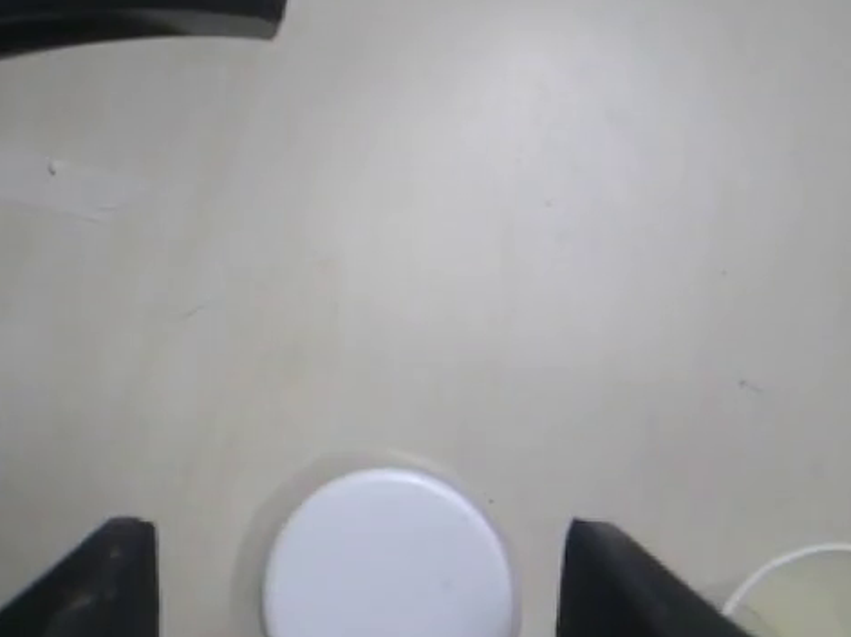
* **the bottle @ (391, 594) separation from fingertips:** 21 millimeters
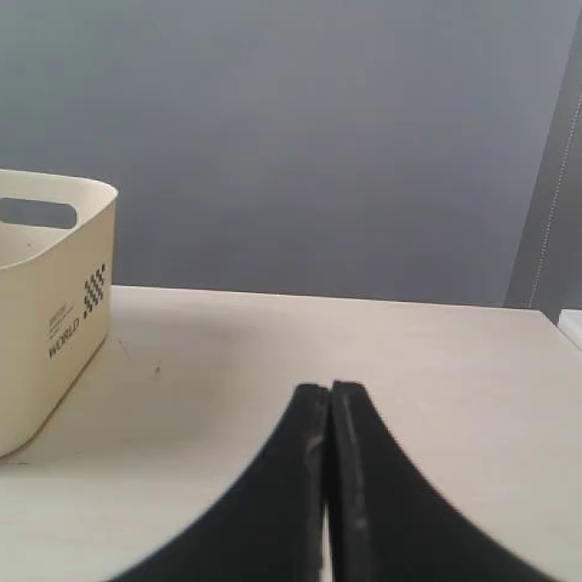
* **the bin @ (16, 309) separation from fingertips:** 320 millimeters
